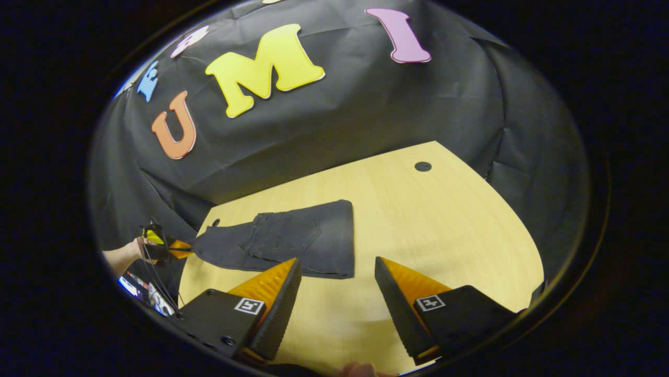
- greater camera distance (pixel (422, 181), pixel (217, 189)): pixel (217, 189)
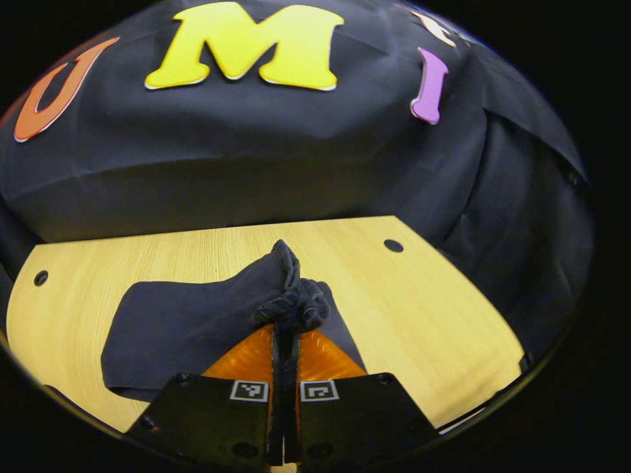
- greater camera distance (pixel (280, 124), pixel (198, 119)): pixel (280, 124)
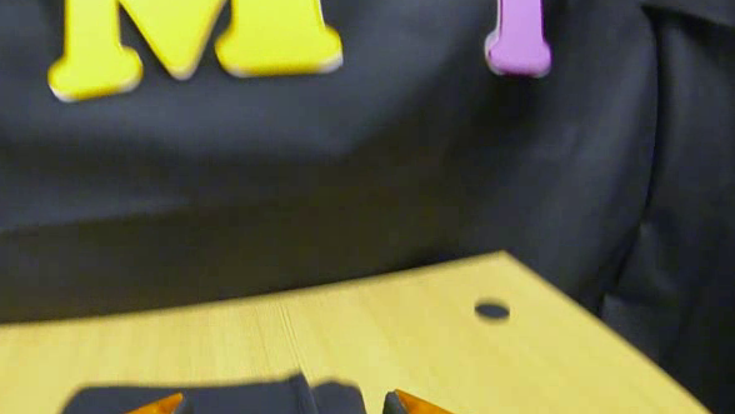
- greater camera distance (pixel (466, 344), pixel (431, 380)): pixel (466, 344)
